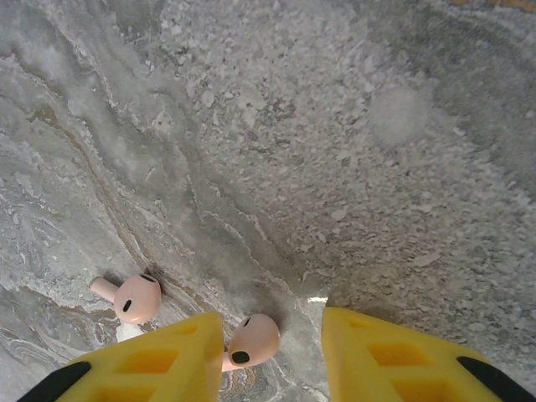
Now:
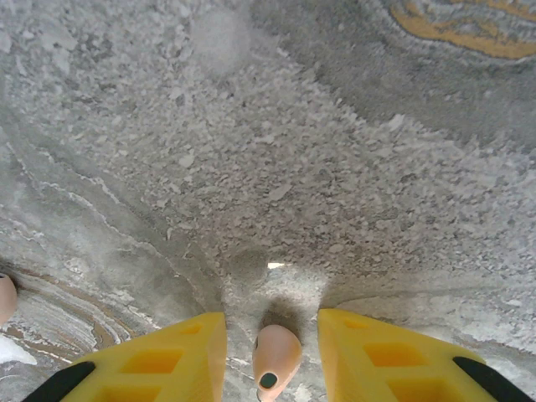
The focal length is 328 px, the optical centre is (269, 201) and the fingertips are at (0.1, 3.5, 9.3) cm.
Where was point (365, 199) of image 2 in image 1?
[522, 285]
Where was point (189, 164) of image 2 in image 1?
[340, 218]
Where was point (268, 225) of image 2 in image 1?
[406, 288]
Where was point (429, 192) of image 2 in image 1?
out of view
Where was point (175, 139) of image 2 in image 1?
[332, 194]
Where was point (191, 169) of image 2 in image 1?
[341, 223]
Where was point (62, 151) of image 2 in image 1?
[229, 188]
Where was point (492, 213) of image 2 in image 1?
out of view
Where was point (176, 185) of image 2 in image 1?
[323, 234]
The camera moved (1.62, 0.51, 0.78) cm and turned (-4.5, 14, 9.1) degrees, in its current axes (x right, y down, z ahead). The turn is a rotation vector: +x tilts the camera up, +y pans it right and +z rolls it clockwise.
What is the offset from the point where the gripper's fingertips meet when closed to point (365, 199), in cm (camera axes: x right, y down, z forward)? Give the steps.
Same point in image 1: (522, 285)
Lens distortion: small
Corrected for the turn = (522, 285) rotated by (4.5, -14, -9.1) degrees = (417, 219)
Disparity in x = 417 - 365 = 52 px
Pixels from centre = 417 - 269 = 148 px
Depth = (focal length * move right - pixels from centre * move ahead) / disparity = (328 * 1.62 - 148 * 0.78) / 52 = (531.36 - 115.44) / 52 = 415.92 / 52 = 8.0 cm
Right of the camera = (x - centre x) * depth / focal length = (365 - 269) * 8.0 / 328 = 2.3 cm
Down from the camera = (y - centre y) * depth / focal length = (199 - 201) * 8.0 / 328 = 0.0 cm
From the fingertips = (right, down, depth) - fingertips = (2.3, 0.0, 8.0) - (0.1, 3.5, 9.3) = (2.2, -3.5, -1.3) cm
If I closed now, would that point be between the fingertips? no
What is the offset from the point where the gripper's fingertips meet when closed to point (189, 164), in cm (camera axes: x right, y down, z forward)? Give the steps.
Same point in image 1: (340, 218)
Lens distortion: small
Corrected for the turn = (340, 218) rotated by (4.5, -14, -9.1) degrees = (259, 187)
Disparity in x = 259 - 189 = 70 px
Pixels from centre = 259 - 269 = -10 px
Depth = (focal length * move right - pixels from centre * move ahead) / disparity = (328 * 1.62 - (-10) * 0.78) / 70 = (531.36 - (-7.8)) / 70 = 539.16 / 70 = 7.7 cm
Right of the camera = (x - centre x) * depth / focal length = (189 - 269) * 7.7 / 328 = -1.9 cm
Down from the camera = (y - centre y) * depth / focal length = (164 - 201) * 7.7 / 328 = -0.9 cm
From the fingertips = (right, down, depth) - fingertips = (-1.9, -0.9, 7.7) - (0.1, 3.5, 9.3) = (-2.0, -4.4, -1.6) cm
If I closed now, would that point be between the fingertips? no
